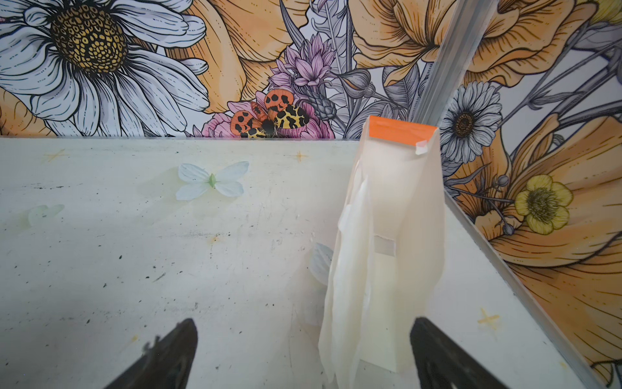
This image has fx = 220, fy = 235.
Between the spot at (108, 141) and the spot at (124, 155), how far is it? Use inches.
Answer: 2.5 inches
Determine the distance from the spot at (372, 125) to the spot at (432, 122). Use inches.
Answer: 13.1 inches
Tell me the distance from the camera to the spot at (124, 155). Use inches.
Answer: 13.6 inches
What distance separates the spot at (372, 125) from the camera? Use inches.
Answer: 6.9 inches
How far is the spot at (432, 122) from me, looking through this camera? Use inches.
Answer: 16.8 inches
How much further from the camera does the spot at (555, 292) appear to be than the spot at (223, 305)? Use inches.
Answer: 2.1 inches
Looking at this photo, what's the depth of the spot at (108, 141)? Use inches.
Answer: 14.7 inches
